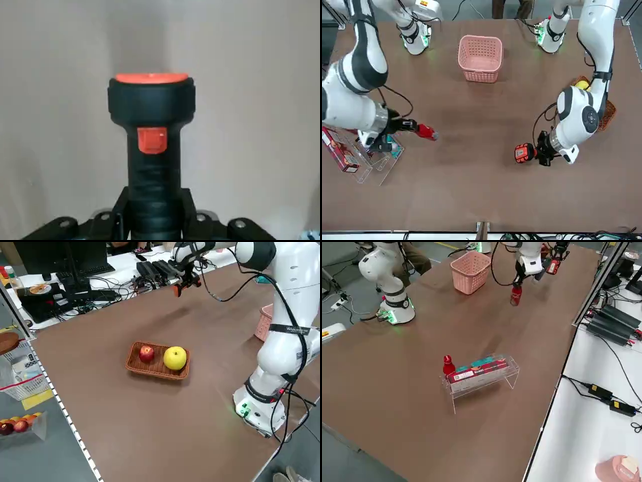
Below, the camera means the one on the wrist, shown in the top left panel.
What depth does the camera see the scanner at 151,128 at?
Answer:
0.110 m
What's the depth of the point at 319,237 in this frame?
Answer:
0.393 m
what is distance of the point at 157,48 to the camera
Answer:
0.282 m
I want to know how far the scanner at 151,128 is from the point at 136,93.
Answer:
0.019 m
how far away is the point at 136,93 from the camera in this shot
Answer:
0.106 m
